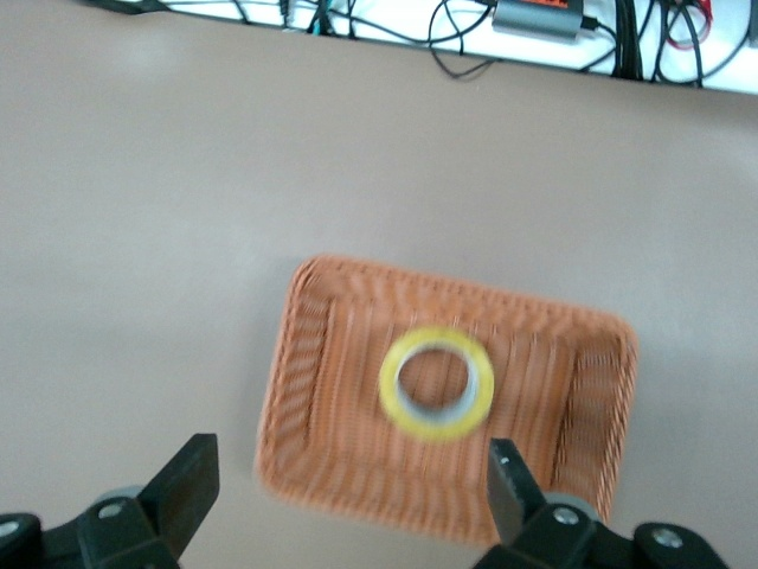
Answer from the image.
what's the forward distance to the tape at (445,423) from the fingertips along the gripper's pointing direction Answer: approximately 29.2 cm
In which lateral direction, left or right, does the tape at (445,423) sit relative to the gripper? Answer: right
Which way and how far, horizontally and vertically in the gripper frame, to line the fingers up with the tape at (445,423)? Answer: right by 7.4 cm and down by 9.9 cm
